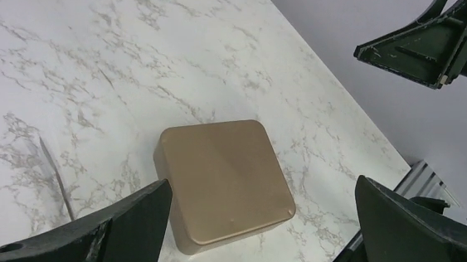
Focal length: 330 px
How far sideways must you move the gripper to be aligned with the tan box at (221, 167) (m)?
Left 0.065 metres
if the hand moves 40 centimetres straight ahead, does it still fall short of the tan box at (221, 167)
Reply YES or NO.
NO
